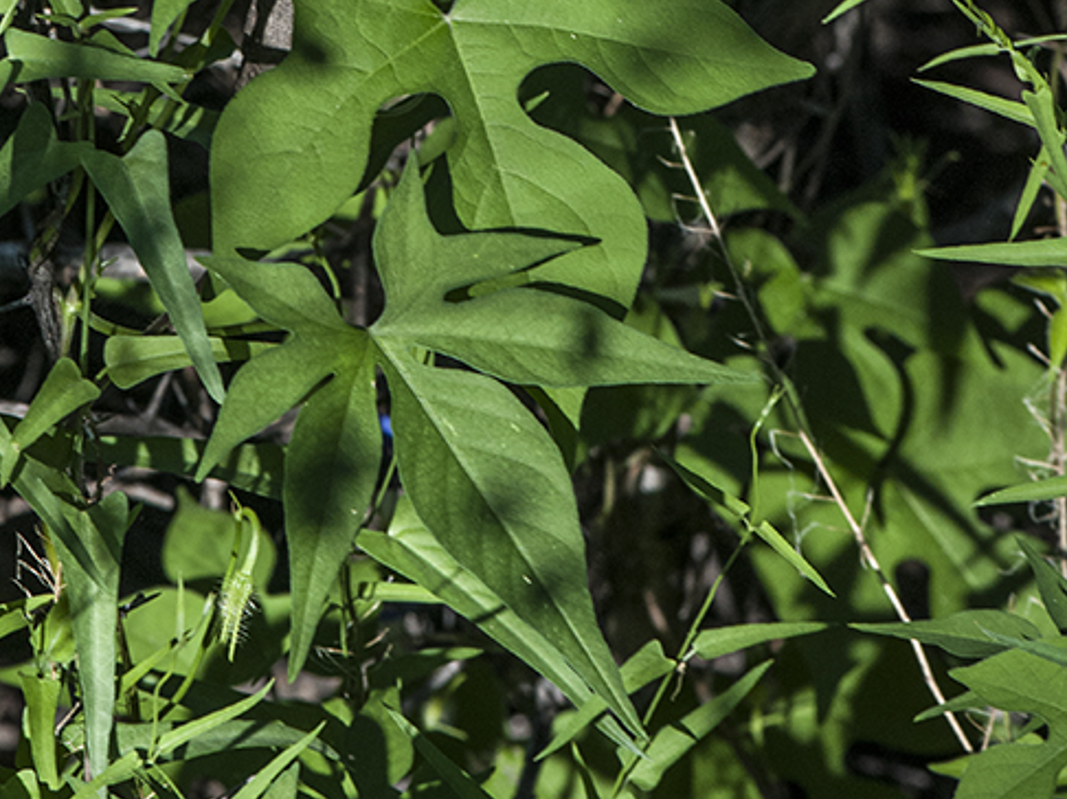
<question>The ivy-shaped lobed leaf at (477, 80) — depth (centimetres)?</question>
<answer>Looks like 30.0 centimetres.</answer>
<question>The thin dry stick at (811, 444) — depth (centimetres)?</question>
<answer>Looks like 36.8 centimetres.</answer>
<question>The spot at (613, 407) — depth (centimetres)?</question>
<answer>Looks like 43.4 centimetres.</answer>
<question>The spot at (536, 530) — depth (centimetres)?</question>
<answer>Looks like 27.0 centimetres.</answer>
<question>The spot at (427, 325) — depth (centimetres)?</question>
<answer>Looks like 28.6 centimetres.</answer>
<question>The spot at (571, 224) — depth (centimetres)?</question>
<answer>Looks like 29.2 centimetres.</answer>
